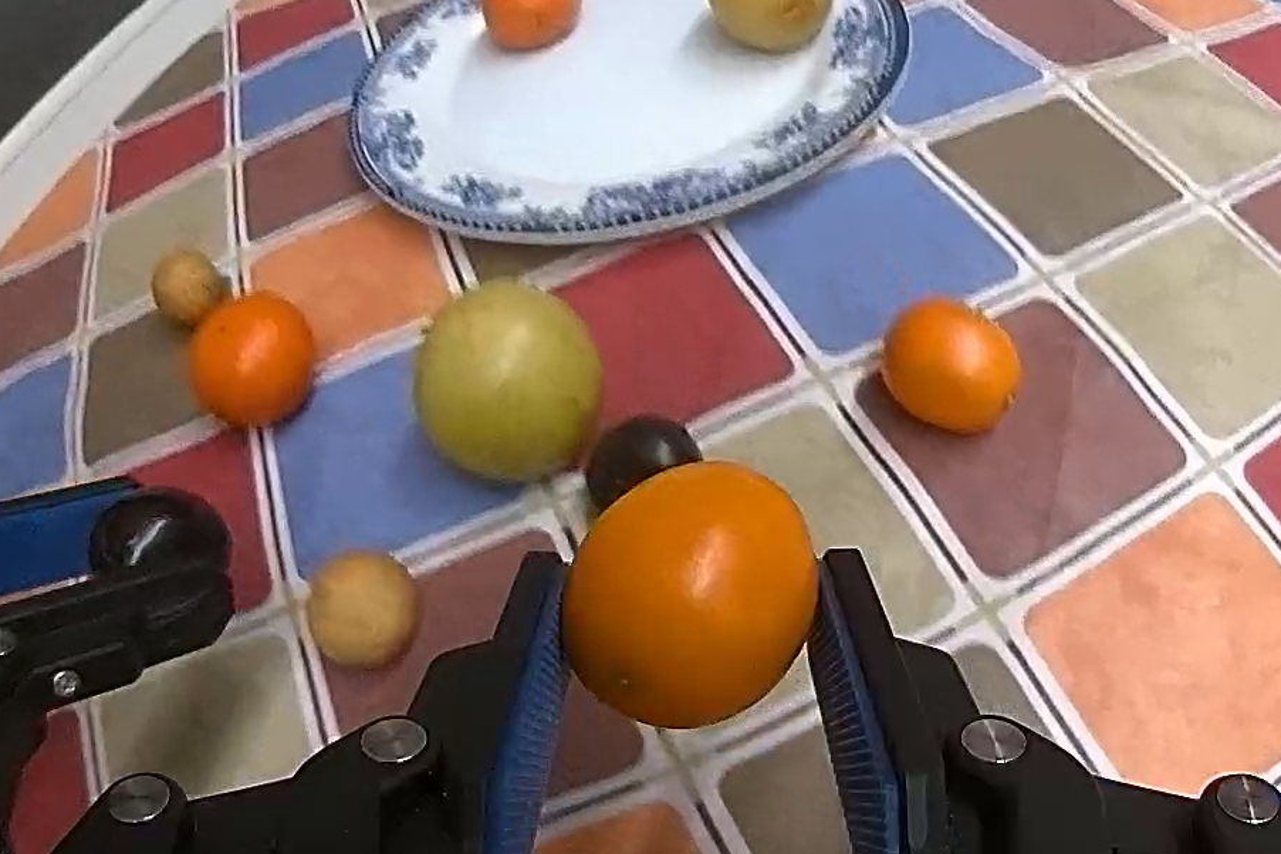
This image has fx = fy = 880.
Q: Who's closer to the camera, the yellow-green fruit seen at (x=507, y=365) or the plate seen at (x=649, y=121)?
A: the yellow-green fruit
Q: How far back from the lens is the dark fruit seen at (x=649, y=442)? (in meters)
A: 0.197 meters
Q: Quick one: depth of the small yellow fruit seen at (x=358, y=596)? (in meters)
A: 0.179 meters
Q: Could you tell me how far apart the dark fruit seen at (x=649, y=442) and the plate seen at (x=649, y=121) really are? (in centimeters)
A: 14.7 centimeters
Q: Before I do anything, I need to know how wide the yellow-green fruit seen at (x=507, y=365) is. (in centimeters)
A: 4.5 centimeters
